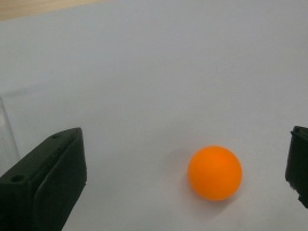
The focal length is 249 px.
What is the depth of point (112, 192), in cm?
18.8
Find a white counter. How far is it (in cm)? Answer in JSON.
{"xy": [238, 56], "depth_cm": 29.8}
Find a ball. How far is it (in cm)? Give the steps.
Location: (214, 173)
Edge pixels: (214, 145), (214, 201)
Span in pixels = 201 - 145 = 56 px
True span ~ 4.0 cm
Distance from the camera = focal length * true span / span in pixels = 249 * 4.0 / 56 = 17.8 cm
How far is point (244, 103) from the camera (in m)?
0.258
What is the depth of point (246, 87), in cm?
27.1
